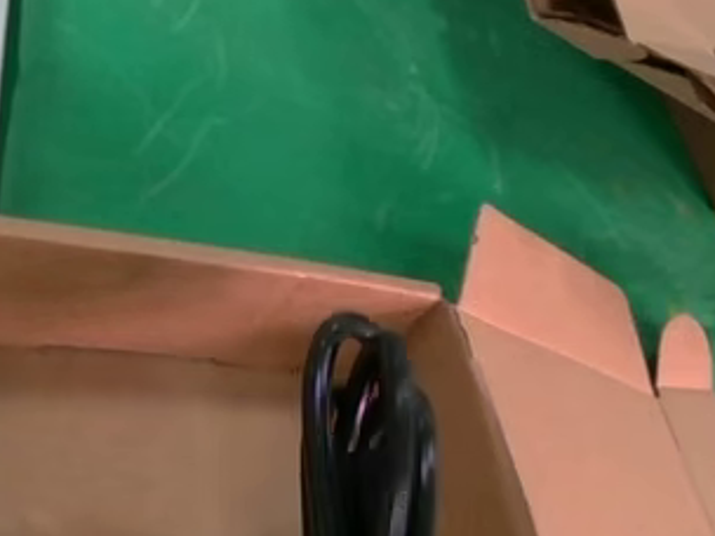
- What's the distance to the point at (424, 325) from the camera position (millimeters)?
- 304 mm
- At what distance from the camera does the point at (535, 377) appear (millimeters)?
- 324 mm
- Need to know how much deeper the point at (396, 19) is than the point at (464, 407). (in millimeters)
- 193 mm
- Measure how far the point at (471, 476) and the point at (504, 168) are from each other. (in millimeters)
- 216 mm
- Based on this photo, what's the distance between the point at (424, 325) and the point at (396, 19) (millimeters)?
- 230 mm
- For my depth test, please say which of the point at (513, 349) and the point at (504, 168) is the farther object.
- the point at (504, 168)
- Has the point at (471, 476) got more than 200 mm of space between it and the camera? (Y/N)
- Y
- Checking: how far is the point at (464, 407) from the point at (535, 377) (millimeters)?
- 45 mm
